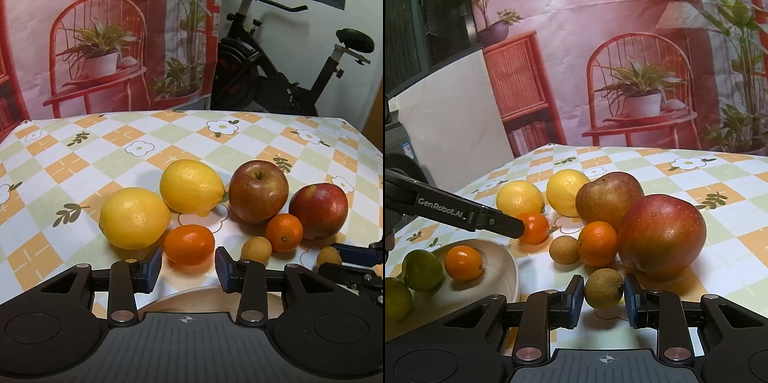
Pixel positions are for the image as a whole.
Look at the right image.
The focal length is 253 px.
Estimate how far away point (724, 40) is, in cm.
73.5
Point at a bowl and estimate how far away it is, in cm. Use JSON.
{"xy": [503, 264], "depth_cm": 21.7}
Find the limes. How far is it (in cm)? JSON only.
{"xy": [422, 270], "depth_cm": 20.1}
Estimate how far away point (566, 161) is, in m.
0.505
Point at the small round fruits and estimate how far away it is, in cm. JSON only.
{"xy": [604, 288], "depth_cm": 14.0}
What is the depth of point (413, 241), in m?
0.351
